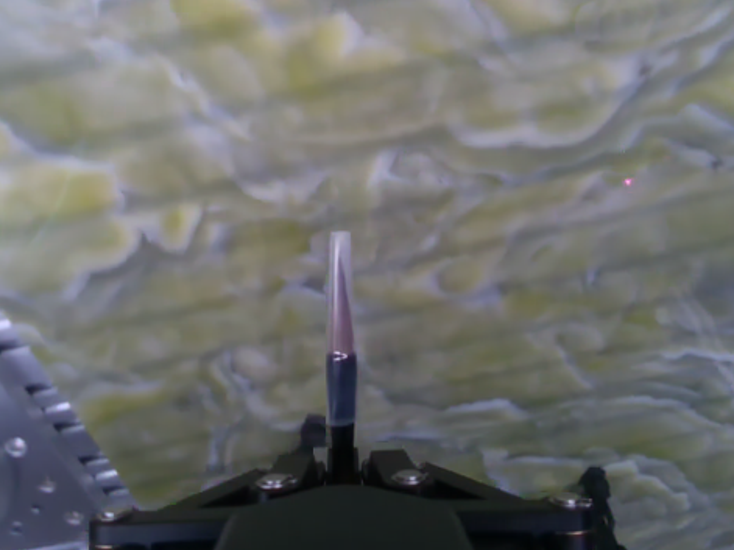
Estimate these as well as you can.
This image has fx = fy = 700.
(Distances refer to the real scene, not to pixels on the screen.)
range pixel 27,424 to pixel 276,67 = 30.1 centimeters
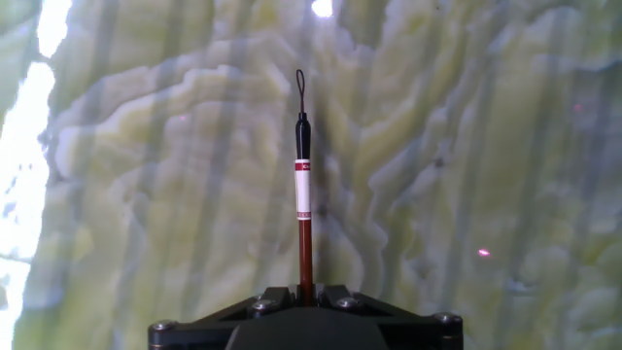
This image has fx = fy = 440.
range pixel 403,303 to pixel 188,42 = 21.3 centimeters
